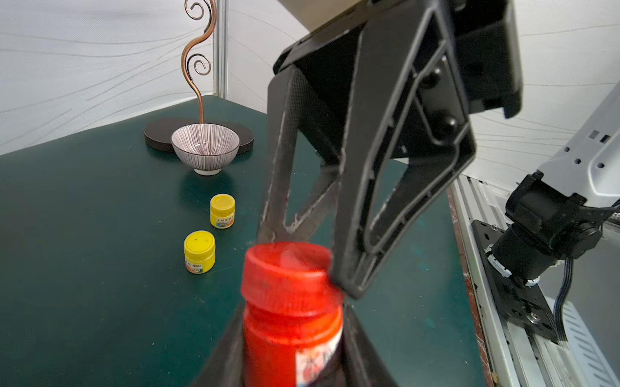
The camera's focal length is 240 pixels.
Prompt: Depth check: is the red paint jar near (290, 346) in front of the spot at pixel (541, 211) from the camera's point of view?
(A) Yes
(B) No
Response: (A)

Prompt: Depth check: is the spot at pixel (495, 170) in front of the spot at pixel (109, 326) from the camera's point of view?
(A) No
(B) Yes
Response: (A)

Prompt: Depth check: is the spot at pixel (440, 321) in front of the spot at pixel (237, 17) from the camera's point of view?
(A) No
(B) Yes
Response: (B)

Prompt: Depth check: is the spot at pixel (115, 79) in front of the spot at pixel (425, 301) from the camera's point of view?
(A) Yes
(B) No
Response: (B)

Prompt: how far is it the spot at pixel (440, 321) to the red paint jar near (290, 346)
(A) 750 millimeters
(B) 1180 millimeters
(C) 476 millimeters
(D) 303 millimeters
Response: (D)

Prompt: what's the real distance the spot at pixel (495, 170) to the spot at pixel (237, 17)
(A) 1619 millimeters
(B) 772 millimeters
(C) 175 millimeters
(D) 368 millimeters
Response: (B)

